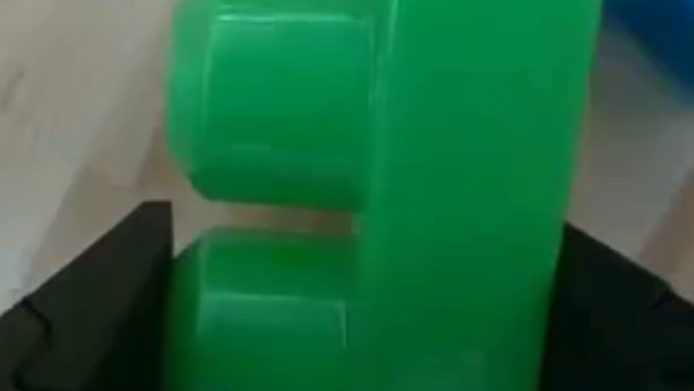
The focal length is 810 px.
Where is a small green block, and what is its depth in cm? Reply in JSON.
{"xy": [391, 217], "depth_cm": 7.7}
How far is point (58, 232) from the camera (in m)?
0.120
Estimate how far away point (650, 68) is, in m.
0.124
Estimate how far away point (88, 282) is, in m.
0.079
